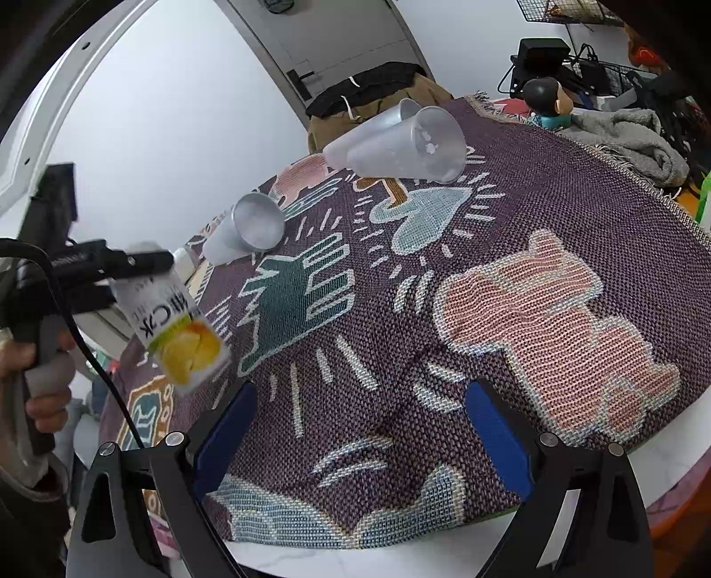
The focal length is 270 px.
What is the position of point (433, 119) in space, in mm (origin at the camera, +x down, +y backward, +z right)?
(-195, -232, 78)

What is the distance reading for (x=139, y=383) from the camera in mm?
336

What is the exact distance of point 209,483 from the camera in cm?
6.3

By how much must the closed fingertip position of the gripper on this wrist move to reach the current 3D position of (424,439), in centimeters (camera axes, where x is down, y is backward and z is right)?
(3.2, 0.3, 3.2)

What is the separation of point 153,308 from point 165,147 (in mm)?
1949

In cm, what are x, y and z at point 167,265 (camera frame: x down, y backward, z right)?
(-3.1, -17.3, -15.0)

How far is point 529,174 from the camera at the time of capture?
0.211 meters

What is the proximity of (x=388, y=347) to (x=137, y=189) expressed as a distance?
228.9 cm

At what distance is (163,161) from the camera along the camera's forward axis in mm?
1347

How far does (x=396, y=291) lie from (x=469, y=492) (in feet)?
0.441

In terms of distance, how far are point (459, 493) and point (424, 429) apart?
0.132ft

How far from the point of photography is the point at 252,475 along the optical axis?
6.11 inches

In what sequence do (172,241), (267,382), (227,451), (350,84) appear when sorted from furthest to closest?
(172,241) → (350,84) → (267,382) → (227,451)

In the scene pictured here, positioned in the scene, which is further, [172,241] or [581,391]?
[172,241]

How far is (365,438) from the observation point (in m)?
0.140

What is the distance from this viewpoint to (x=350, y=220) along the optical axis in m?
0.307

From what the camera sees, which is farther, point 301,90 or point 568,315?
point 301,90

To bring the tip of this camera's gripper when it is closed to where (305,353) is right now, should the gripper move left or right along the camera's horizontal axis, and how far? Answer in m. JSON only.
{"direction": "left", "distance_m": 0.043}

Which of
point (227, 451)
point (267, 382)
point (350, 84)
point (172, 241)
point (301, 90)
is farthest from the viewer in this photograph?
point (172, 241)

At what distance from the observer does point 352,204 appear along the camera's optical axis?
0.333 metres

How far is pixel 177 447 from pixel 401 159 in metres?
0.297

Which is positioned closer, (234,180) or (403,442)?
(403,442)

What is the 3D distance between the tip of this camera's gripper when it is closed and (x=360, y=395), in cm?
3.5

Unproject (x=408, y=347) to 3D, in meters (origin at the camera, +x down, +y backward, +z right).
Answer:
(0.026, -0.167, 0.030)

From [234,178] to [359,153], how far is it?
166.2 cm

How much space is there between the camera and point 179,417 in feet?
0.757

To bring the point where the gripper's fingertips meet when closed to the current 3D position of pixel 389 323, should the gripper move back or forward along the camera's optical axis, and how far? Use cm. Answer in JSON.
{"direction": "forward", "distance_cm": 5.2}
